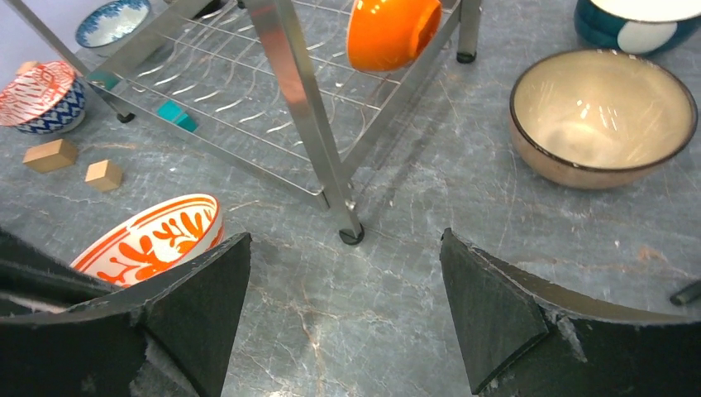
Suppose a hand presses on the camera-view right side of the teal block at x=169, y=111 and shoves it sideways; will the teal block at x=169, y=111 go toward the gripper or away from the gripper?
Away from the gripper
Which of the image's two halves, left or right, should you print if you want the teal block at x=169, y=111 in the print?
Left
